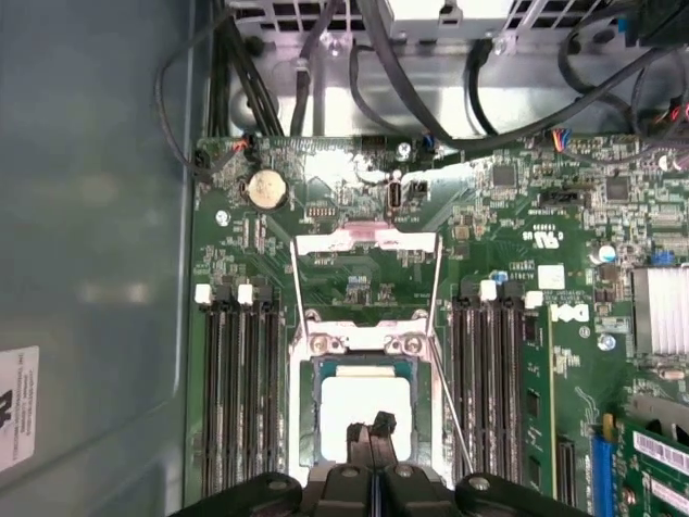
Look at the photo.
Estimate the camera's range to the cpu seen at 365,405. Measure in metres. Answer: Estimated at 0.206 metres.
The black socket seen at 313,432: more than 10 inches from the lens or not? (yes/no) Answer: no
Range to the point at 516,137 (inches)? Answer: Approximately 8.6 inches.
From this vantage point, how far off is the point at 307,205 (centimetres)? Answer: I'd say 22.6 centimetres.
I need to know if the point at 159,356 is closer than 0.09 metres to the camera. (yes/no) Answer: no
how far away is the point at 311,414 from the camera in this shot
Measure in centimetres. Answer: The point at 311,414 sits about 21.4 centimetres away.
